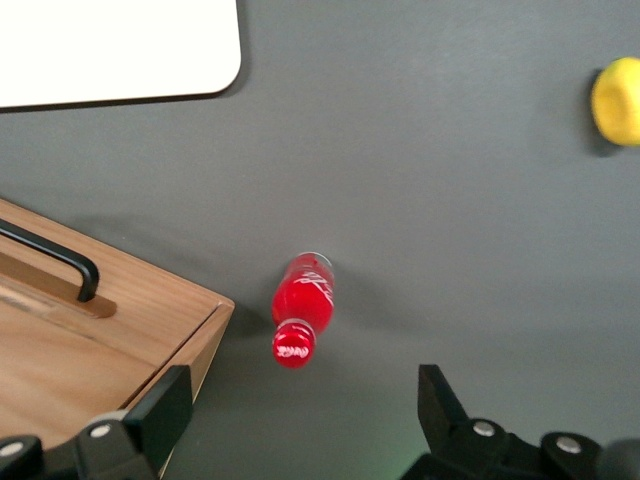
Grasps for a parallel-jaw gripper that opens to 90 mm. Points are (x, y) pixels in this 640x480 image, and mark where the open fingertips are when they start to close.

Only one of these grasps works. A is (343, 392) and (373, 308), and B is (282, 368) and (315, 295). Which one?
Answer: B

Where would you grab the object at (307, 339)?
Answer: [[263, 325], [328, 336]]

